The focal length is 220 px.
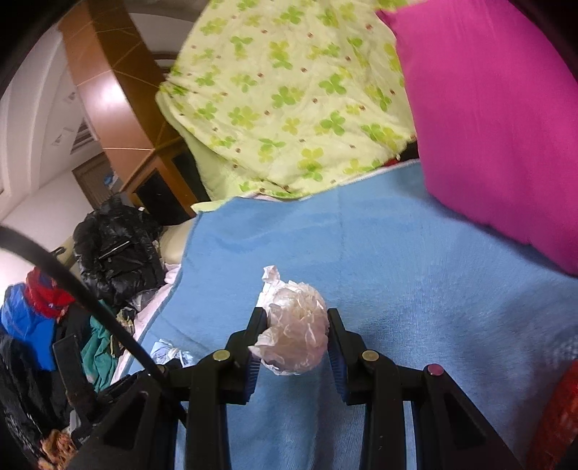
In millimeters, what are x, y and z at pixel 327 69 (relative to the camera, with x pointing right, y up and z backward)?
(126, 687, -605)

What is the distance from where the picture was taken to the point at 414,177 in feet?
1.480

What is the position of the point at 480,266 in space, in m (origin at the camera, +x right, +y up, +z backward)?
(0.233, -0.015, -0.202)

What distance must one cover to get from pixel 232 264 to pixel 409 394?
500 millimetres

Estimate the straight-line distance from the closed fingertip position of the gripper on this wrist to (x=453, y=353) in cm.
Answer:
16.9

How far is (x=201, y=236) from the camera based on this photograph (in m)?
0.656

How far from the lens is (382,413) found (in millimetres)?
48

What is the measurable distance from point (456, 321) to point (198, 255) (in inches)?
25.60

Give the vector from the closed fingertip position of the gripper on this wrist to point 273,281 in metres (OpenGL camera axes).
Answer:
(-0.013, 0.020, -0.005)

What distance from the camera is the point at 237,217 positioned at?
62.4cm

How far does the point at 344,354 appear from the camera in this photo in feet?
0.267

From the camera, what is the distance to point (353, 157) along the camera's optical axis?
0.661 m

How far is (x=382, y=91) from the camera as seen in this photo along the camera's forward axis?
523 mm

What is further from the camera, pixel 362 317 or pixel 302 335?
pixel 362 317

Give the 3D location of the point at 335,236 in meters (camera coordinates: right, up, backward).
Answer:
(0.078, 0.033, -0.400)

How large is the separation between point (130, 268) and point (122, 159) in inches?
26.03

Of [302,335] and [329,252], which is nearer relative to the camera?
[302,335]

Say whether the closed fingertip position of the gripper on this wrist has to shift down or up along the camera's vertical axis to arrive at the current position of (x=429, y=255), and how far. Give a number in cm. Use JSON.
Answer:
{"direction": "up", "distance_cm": 3.6}

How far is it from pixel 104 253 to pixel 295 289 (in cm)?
93.8

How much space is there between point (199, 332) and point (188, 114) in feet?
3.066

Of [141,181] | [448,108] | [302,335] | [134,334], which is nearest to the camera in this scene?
[302,335]

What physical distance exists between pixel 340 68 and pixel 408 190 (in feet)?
1.864

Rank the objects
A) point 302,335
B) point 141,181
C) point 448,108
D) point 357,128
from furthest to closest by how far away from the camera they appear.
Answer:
point 141,181
point 357,128
point 448,108
point 302,335

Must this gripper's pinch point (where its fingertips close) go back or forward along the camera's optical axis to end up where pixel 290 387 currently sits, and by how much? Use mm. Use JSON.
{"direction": "forward", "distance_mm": 89}

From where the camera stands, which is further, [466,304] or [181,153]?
[181,153]

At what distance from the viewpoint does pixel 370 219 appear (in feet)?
1.282

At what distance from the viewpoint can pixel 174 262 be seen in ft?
2.484
